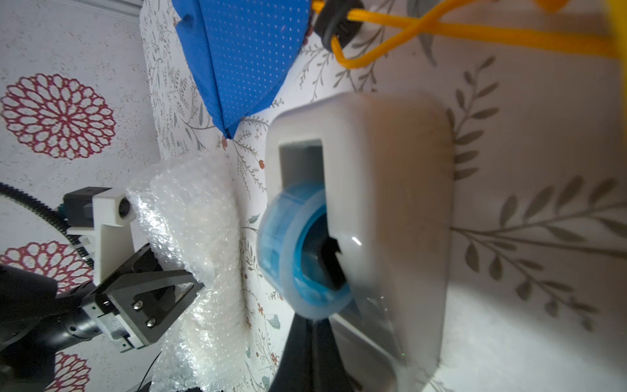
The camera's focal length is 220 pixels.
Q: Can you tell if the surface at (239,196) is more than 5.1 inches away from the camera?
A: Yes
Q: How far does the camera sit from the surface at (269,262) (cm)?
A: 7.1 centimetres
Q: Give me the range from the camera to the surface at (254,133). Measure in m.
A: 0.191 metres
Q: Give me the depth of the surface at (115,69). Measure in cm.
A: 52.8 centimetres
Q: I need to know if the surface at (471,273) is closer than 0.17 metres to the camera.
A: Yes
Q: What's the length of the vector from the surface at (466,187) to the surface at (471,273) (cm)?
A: 3.1 centimetres
